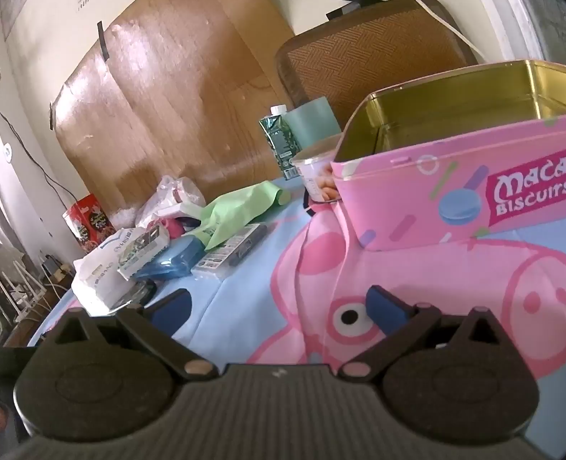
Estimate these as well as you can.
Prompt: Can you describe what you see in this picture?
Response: I see a table with a cartoon-patterned cloth holding an open pink tin on the right and a cluttered group of packets and other small items on the left, with a brown panel behind them and my black gripper in the foreground.

Prompt: What distance separates the open pink biscuit tin at (446, 198) from the camera?
Response: 14 centimetres

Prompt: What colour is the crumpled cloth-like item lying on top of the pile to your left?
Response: It is light green.

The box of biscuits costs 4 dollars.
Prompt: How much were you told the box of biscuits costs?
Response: It costs 4 dollars.

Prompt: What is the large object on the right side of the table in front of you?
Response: It is an open biscuit tin.

